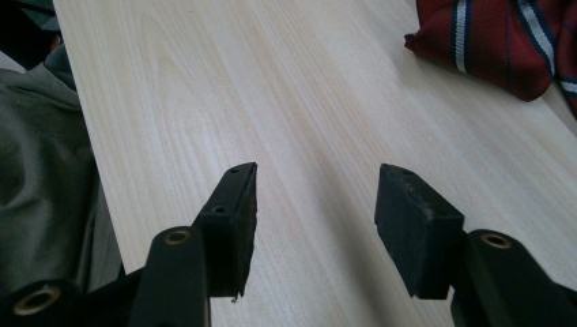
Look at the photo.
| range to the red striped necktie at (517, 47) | 127 millimeters |
